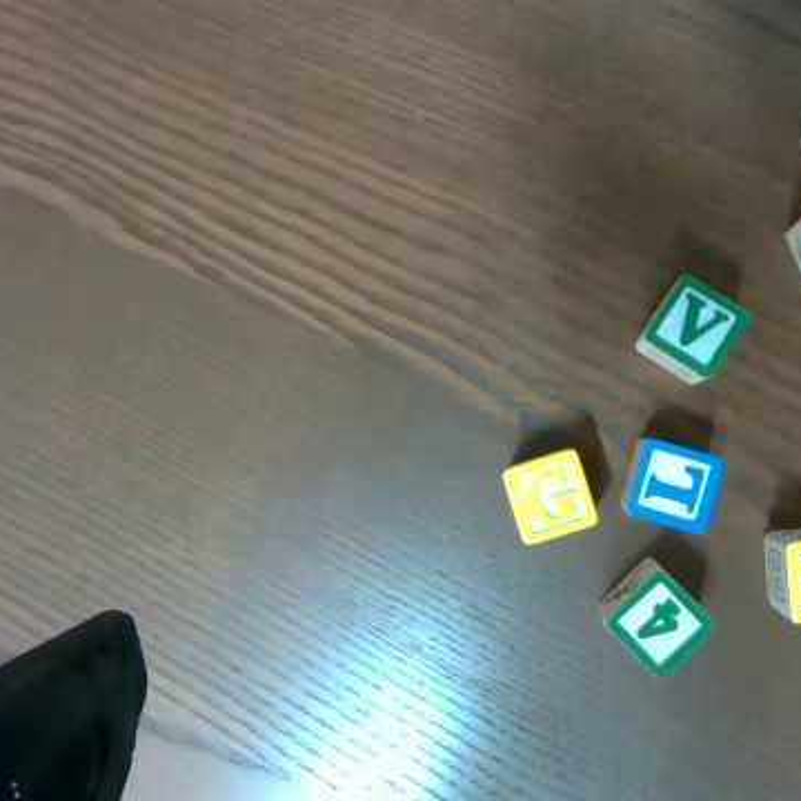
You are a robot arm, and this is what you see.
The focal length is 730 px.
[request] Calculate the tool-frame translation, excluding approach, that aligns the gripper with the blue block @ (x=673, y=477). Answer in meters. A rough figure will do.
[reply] right 0.07 meters / down 0.07 meters
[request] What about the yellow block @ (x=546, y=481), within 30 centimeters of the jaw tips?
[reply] yep
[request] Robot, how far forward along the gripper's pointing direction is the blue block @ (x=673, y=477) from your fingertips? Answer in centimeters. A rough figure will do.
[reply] 16 centimeters
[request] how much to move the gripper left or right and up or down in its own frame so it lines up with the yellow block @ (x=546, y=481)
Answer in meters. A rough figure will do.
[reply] right 0.02 meters / down 0.08 meters
